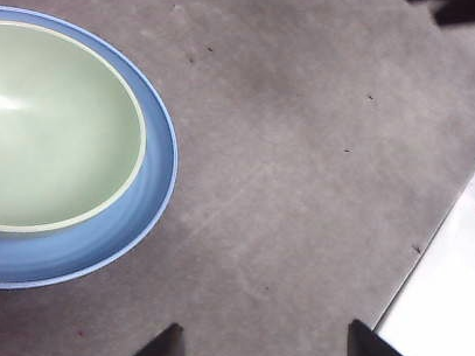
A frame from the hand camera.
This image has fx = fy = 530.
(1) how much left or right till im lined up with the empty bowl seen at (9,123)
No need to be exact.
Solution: Left 0.16 metres.
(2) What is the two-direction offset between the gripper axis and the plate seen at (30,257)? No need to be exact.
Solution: Left 0.12 metres, then down 0.05 metres.
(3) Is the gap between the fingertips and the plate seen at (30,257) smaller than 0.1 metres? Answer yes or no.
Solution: No.
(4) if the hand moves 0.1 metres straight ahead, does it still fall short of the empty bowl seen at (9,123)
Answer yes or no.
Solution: Yes.
